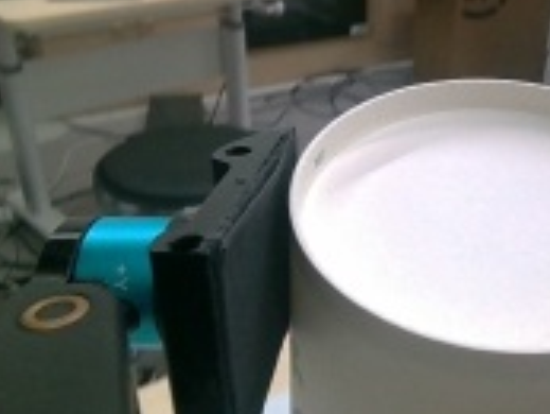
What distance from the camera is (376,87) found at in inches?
106.63

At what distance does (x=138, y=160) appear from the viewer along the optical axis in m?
1.229

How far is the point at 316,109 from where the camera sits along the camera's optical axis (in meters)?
2.527

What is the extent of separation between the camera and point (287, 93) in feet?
8.856

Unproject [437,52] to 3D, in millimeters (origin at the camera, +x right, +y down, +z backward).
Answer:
(630, -602, -2605)

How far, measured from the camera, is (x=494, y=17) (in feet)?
8.204

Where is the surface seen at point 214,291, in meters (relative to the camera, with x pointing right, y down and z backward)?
(-0.006, 0.009, -0.077)

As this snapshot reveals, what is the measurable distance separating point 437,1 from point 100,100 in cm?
132.6

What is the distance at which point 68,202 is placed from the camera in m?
2.042

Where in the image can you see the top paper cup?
(500,320)

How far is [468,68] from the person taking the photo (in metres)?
2.564

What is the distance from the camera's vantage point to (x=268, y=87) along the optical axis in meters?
2.763
